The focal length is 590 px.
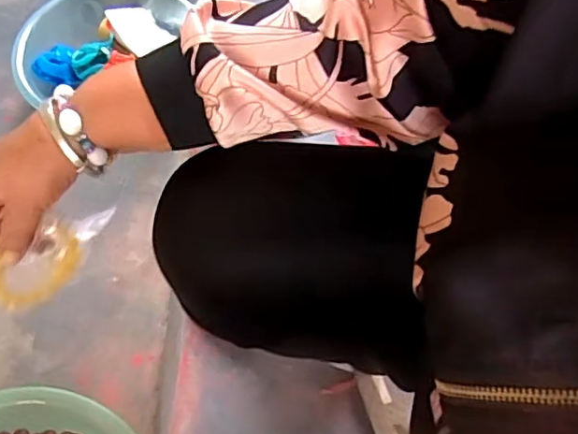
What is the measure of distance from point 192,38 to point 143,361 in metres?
0.359

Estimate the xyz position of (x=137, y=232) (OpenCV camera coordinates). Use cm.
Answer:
(-17.2, 1.7, 65.1)

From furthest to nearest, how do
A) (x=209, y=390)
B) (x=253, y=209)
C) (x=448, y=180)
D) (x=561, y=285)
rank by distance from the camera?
(x=209, y=390)
(x=253, y=209)
(x=448, y=180)
(x=561, y=285)

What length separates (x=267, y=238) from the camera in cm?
40.3

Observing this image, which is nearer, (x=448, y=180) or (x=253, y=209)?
(x=448, y=180)

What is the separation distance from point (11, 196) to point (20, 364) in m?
0.261

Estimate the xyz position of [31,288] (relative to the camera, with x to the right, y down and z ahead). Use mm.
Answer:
(-200, 55, 437)

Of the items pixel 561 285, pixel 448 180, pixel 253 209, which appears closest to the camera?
pixel 561 285

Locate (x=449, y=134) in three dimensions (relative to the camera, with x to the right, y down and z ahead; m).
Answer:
(0.078, -0.043, 0.308)

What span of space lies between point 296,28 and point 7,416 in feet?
1.286

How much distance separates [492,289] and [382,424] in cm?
56.6

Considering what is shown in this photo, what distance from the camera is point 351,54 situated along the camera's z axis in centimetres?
36.1

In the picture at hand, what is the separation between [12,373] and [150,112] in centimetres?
34.8

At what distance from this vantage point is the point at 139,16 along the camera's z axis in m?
0.745

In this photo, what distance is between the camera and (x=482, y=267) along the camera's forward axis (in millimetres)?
242

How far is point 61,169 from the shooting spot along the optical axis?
36.0cm

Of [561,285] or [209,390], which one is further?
[209,390]

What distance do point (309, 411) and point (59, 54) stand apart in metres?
0.538

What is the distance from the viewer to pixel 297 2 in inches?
14.38

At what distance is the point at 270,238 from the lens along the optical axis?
0.403 metres

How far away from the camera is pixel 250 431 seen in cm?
74.7

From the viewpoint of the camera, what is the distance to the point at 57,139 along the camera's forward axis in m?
0.352
